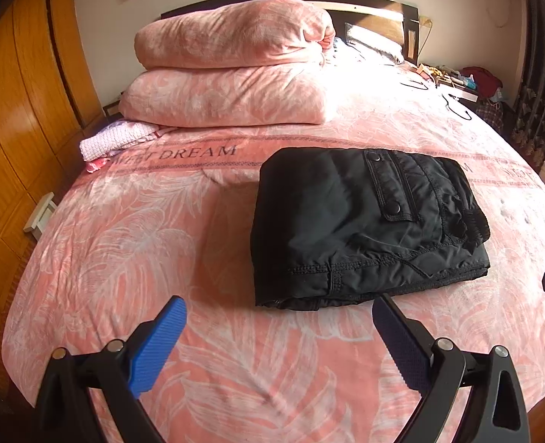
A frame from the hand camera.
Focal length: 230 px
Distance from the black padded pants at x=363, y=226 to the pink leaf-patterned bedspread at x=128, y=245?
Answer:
approximately 364 mm
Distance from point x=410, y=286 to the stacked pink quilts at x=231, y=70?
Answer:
approximately 611 mm
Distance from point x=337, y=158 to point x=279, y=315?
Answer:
approximately 217 mm
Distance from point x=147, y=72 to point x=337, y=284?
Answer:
approximately 777 mm
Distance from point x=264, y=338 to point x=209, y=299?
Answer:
approximately 87 mm
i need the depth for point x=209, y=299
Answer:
approximately 276 mm
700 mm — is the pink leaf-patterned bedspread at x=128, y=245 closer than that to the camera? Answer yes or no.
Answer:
yes
